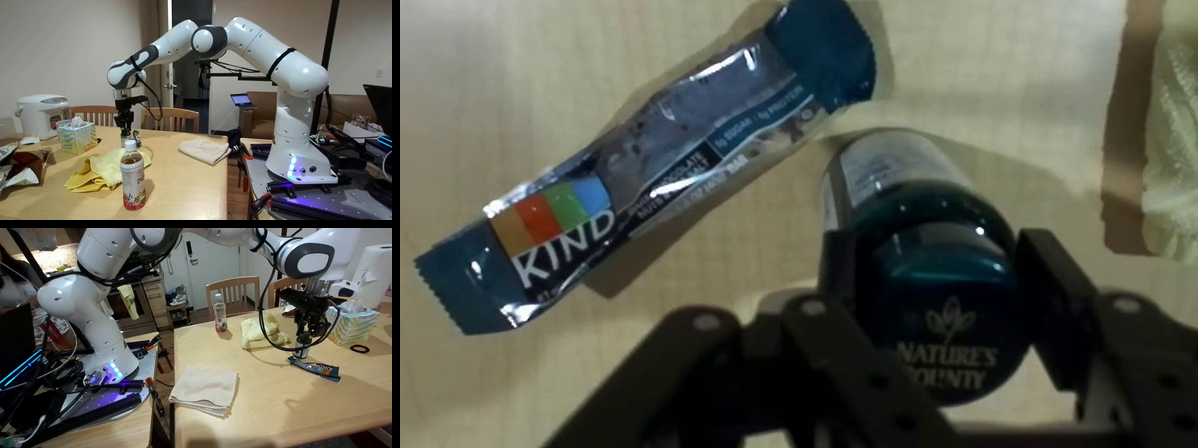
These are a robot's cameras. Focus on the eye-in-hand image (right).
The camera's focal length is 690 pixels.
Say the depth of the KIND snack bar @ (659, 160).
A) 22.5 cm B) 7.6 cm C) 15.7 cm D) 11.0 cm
A
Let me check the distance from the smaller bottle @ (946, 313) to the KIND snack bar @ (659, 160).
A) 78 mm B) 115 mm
B
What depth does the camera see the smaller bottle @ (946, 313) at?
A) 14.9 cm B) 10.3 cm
A
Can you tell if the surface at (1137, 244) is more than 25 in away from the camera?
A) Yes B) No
B
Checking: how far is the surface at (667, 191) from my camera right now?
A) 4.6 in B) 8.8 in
B
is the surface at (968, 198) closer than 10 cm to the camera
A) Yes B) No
B
